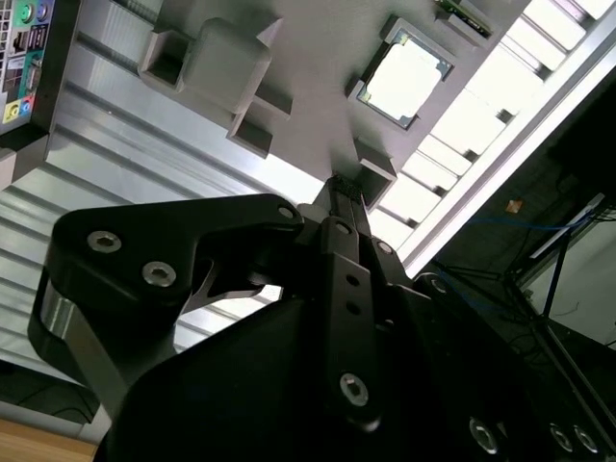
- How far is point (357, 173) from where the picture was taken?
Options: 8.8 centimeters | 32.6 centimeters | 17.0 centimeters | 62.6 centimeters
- 32.6 centimeters
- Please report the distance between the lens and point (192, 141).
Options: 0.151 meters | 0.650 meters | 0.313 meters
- 0.313 meters
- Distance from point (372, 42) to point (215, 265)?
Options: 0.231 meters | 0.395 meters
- 0.231 meters
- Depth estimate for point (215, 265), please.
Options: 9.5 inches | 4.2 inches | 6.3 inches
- 4.2 inches
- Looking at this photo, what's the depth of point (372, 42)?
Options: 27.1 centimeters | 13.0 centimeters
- 27.1 centimeters
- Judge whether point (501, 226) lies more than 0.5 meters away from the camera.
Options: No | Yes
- Yes
